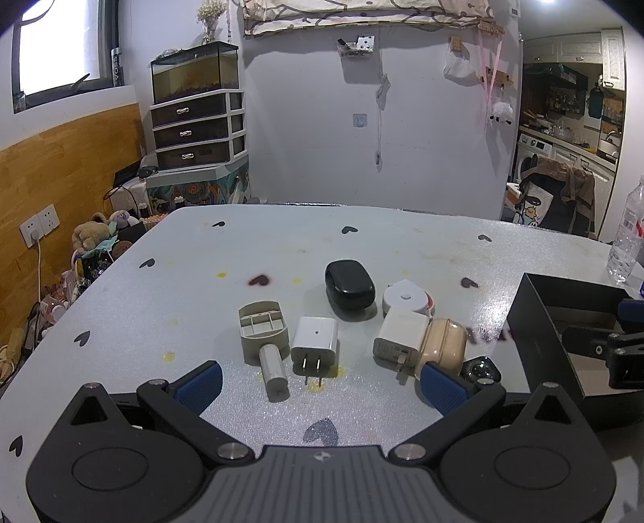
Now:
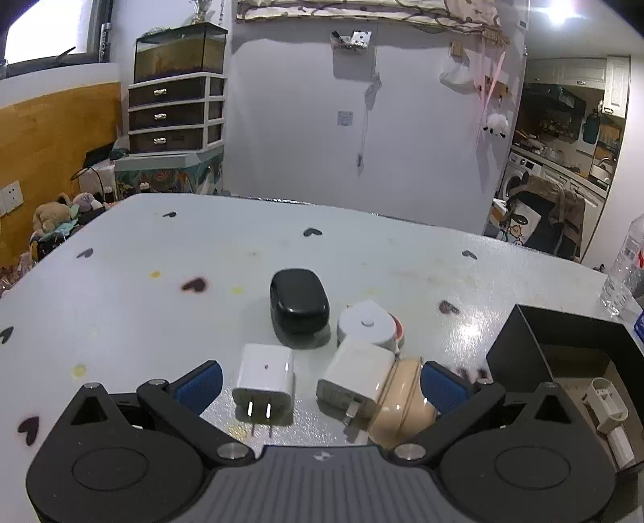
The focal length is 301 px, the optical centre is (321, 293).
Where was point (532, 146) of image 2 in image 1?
[540, 126]
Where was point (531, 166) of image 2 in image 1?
[542, 146]
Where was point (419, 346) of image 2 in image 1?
[447, 312]
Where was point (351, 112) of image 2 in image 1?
[365, 114]
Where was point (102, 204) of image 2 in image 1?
[138, 220]
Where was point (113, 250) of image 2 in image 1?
[174, 258]
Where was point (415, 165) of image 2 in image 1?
[430, 158]
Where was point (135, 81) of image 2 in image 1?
[156, 101]
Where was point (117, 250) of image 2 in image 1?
[178, 258]
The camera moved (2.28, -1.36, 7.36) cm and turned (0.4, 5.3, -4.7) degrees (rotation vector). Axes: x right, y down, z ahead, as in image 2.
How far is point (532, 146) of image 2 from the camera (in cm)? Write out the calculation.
Same point in image 1: (540, 126)
Lens distortion: too large to triangulate
Depth by eye: about 215.0 cm
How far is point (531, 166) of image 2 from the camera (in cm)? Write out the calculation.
Same point in image 1: (542, 146)
Lens distortion: too large to triangulate
Depth by eye: about 205.6 cm
